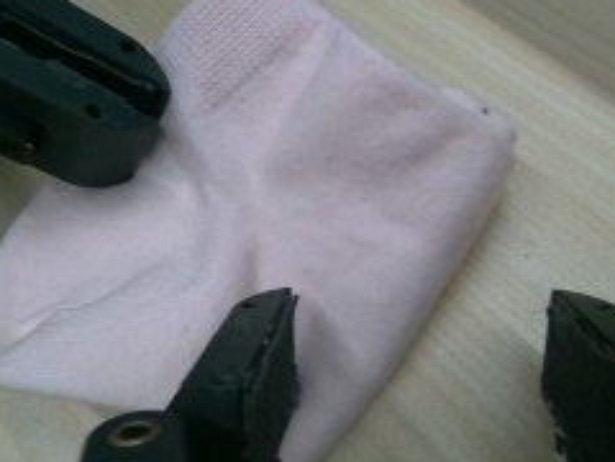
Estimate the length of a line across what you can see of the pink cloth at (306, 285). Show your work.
Real size ~ 6.8 cm
Endpoints: (134, 179), (407, 348)
Size in the image = sqrt((407 - 134)**2 + (348 - 179)**2) = 321 px
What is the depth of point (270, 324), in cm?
7.8
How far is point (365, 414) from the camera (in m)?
0.111
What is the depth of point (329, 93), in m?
0.092
